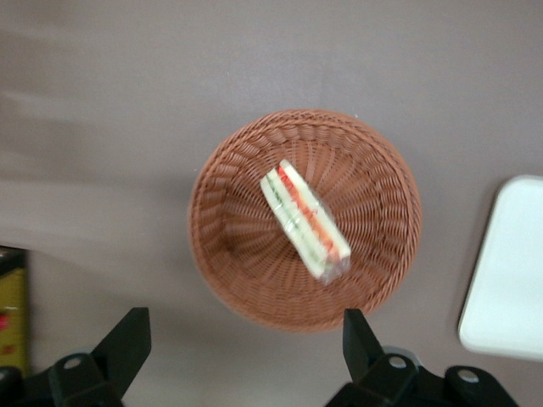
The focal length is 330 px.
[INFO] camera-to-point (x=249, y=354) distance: 52 cm
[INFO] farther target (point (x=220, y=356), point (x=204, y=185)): point (x=220, y=356)
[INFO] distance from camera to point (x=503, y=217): 46 cm
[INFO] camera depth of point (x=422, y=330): 50 cm
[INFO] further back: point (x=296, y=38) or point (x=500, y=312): point (x=500, y=312)
